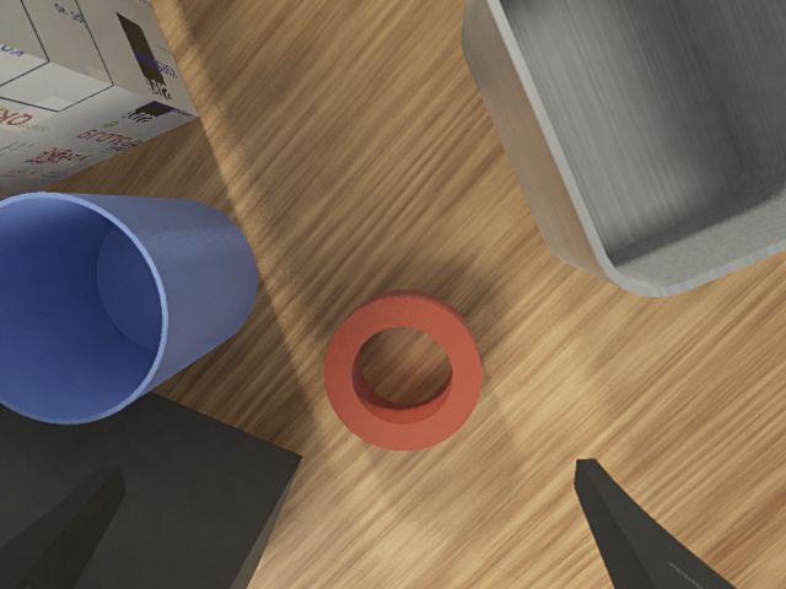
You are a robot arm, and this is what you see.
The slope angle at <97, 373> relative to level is 89 deg.
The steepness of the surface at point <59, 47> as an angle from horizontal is 90 deg.
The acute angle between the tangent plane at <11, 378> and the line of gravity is 0 deg.
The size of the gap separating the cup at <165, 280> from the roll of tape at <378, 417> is 3.1 centimetres.
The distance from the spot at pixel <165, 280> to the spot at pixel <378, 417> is 8.2 centimetres.
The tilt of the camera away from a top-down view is 10 deg.
